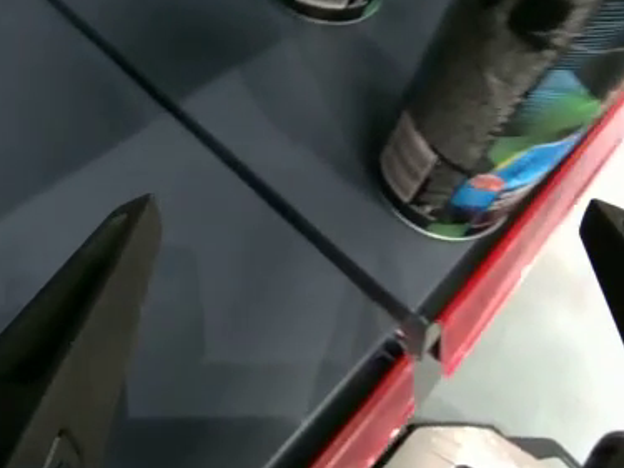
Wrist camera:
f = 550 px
<question>Does pixel [426, 217] lie farther from the camera than pixel [193, 367]?</question>
<answer>yep</answer>
<question>Which is at a greater distance from the camera, pixel [591, 27] or pixel [72, 57]?</question>
<answer>pixel [72, 57]</answer>
<question>Can you estimate how far pixel [591, 27] is from pixel [606, 135]? Use cm. A rough figure will do.</question>
<answer>18</answer>
<question>Depth reading at pixel [67, 144]? Use cm. A rough figure will do.</question>
<answer>23</answer>
<question>I need to know which is nearer the camera, pixel [215, 260] or pixel [606, 135].</question>
<answer>pixel [215, 260]</answer>
<question>What's the as-the-crow-flies distance from pixel [215, 260] to pixel [426, 217]? Use cm. A rough figure will do.</question>
<answer>9</answer>
